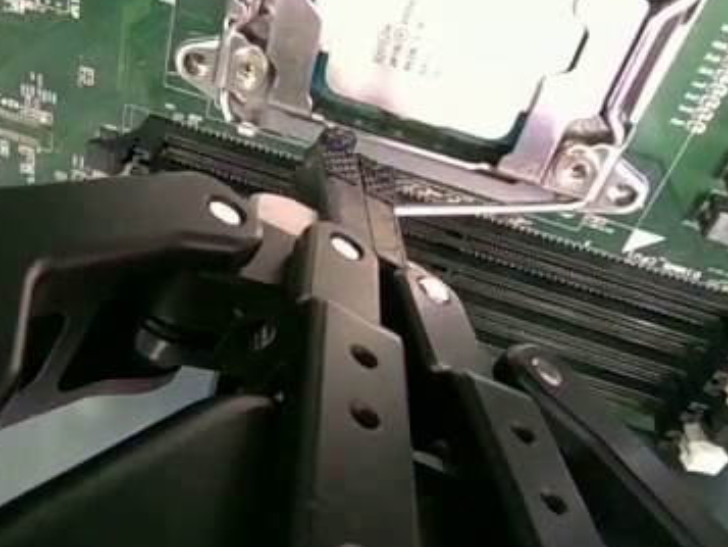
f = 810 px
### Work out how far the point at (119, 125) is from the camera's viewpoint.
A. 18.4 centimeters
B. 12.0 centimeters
A

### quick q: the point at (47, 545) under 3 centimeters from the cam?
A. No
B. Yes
A

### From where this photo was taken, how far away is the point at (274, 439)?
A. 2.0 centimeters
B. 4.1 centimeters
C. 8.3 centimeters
C

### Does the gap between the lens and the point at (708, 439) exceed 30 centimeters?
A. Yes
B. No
B

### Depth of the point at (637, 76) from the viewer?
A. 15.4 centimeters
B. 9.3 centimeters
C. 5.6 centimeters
A

